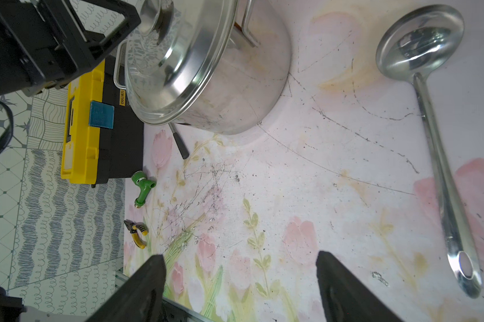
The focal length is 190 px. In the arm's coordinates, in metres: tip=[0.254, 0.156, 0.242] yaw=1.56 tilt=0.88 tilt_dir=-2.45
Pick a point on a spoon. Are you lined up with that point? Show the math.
Spoon: at (420, 41)
Spot straight below the gripper: (339, 216)
Offset right in the picture ≈ 0.101 m
Offset up in the picture ≈ 0.181 m
Picture right, in the arm's axes = (cos(yaw), sin(yaw)) = (cos(1.56), sin(1.56)) = (0.011, 1.000)
Picture up, in the arm's axes = (-sin(yaw), cos(yaw)) = (-1.000, 0.011)
Move = offset right * picture right + offset up * picture up = 0.101 * (0.011, 1.000) + 0.181 * (-1.000, 0.011) = (-0.180, 0.103) m
New position = tip + move = (0.254, 0.156) + (-0.180, 0.103) = (0.074, 0.259) m
Length of the move = sqrt((-0.180)^2 + 0.103^2) = 0.207 m
Lined up (within 0.02 m)? 0.207 >= 0.02, so no
